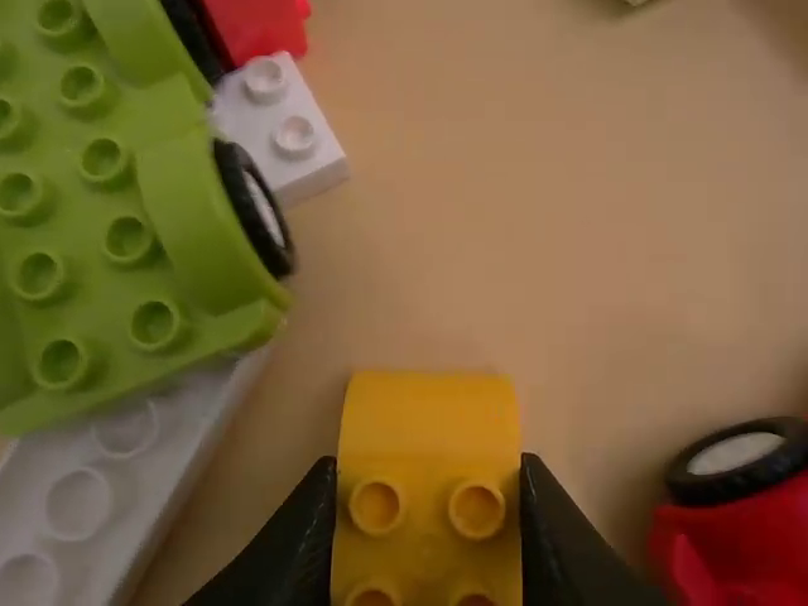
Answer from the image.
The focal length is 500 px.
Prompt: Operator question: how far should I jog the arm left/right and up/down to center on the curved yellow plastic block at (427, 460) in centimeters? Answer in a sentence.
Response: The planar move that aligns the end effector with the curved yellow plastic block at (427, 460) is 0.2 centimeters right and 1.2 centimeters up.

